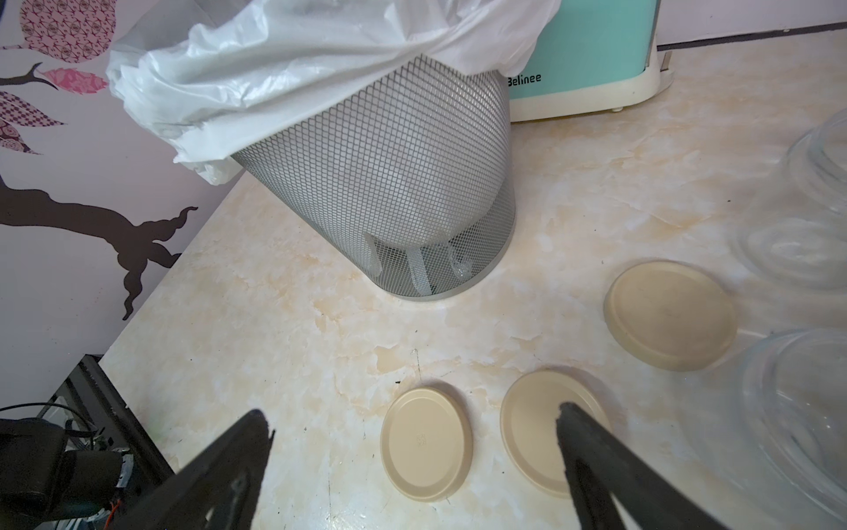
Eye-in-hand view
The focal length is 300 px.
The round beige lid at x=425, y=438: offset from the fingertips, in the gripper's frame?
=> right 10 mm, down 179 mm, forward 114 mm
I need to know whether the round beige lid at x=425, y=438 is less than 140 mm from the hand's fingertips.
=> no
